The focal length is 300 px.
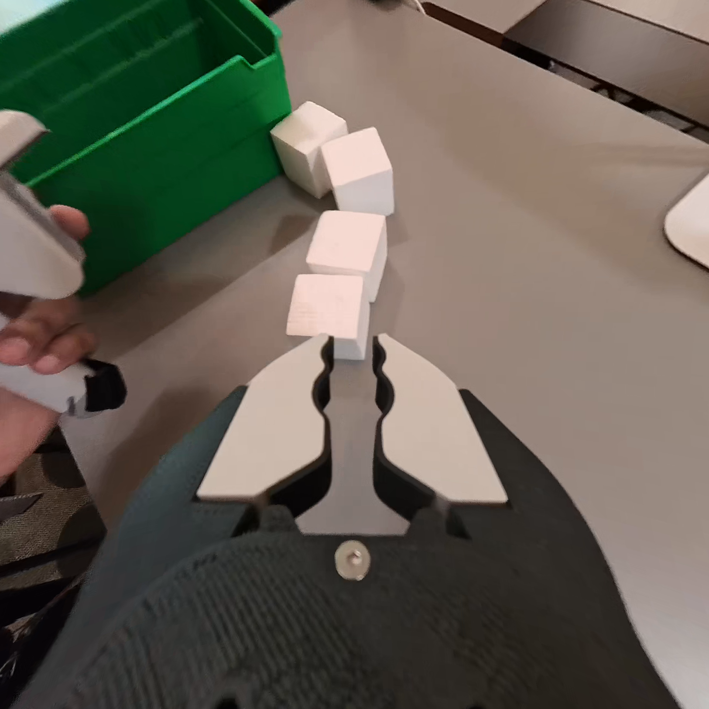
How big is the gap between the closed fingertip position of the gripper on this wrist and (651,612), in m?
0.23

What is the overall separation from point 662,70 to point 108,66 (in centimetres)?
56.0

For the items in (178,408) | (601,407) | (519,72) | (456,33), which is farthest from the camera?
(456,33)

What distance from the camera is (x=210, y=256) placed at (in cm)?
29.2

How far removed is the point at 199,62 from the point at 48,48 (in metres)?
0.14

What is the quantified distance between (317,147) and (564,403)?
11.03 inches

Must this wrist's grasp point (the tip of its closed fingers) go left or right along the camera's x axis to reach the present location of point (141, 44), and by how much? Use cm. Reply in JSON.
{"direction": "left", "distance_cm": 22.5}

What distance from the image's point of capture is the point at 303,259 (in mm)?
277

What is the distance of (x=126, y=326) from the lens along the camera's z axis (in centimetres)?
27.9

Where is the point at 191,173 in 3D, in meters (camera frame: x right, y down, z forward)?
(-0.141, -0.156, 0.257)

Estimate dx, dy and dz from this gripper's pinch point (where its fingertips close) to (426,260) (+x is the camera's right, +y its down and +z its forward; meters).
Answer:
(0.064, -0.076, 0.115)

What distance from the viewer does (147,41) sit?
31.5 centimetres

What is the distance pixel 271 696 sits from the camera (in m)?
0.04

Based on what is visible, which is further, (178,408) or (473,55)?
(473,55)

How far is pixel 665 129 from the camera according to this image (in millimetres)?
269

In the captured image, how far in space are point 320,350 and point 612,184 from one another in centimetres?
31.4

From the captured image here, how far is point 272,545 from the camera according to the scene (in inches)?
2.05

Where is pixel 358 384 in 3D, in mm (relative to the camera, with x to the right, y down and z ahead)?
(3, 23, 235)

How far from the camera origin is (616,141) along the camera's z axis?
27.2 cm

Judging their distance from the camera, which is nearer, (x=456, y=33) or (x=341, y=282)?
(x=341, y=282)

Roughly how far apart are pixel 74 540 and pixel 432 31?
1.44m

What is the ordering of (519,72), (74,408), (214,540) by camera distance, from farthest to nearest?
(519,72) > (74,408) > (214,540)

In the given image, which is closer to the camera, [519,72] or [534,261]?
[534,261]

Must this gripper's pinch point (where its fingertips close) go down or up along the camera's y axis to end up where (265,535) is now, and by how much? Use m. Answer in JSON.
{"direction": "down", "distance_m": 0.040}

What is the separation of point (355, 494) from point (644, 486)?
0.18 meters

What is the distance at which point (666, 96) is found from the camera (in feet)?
0.92

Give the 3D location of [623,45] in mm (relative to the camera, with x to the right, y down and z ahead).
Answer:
(276, -317, 306)
